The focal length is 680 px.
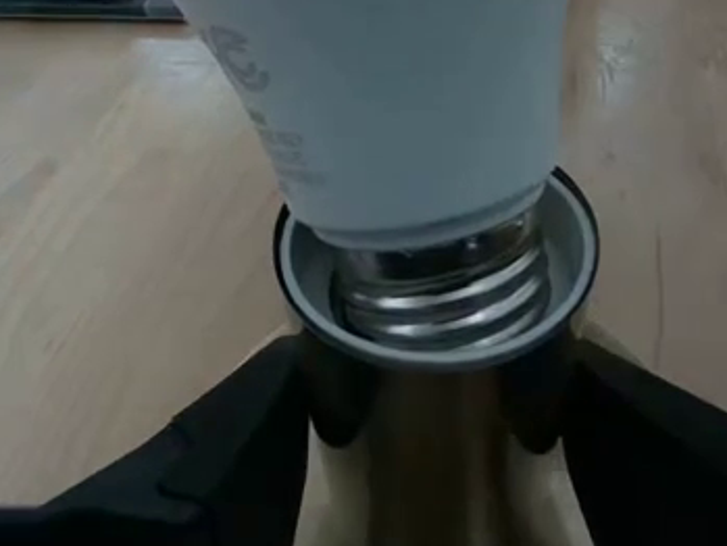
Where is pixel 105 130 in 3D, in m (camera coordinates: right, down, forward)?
(-0.096, -0.053, 0.250)

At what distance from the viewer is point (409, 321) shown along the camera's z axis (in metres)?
0.076

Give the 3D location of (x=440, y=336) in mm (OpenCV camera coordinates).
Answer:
(9, 7, 76)

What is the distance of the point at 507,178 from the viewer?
0.068 m

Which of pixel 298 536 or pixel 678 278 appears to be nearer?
pixel 298 536

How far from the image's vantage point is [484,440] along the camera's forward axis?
0.286ft

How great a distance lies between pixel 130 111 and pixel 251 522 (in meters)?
0.219

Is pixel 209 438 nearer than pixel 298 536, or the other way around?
pixel 209 438

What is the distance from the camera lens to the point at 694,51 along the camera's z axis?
24.9cm

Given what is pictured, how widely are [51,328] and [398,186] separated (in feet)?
0.489

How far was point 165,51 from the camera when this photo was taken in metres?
0.289

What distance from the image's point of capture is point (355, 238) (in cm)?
7.2

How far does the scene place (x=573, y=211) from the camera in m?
0.085

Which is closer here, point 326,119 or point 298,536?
point 326,119

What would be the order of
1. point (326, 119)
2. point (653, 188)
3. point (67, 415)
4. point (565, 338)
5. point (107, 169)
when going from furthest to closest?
point (107, 169), point (653, 188), point (67, 415), point (565, 338), point (326, 119)

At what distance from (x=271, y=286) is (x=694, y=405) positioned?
4.92 inches

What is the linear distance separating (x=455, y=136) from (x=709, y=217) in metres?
0.154

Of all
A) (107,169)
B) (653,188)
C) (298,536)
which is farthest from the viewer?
(107,169)

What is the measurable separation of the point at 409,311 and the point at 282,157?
0.072 ft

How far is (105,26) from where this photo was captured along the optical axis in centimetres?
31.2

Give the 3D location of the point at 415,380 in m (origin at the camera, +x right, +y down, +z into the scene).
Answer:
(0.006, 0.012, 0.077)

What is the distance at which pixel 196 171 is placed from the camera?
0.226m

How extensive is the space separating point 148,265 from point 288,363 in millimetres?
116
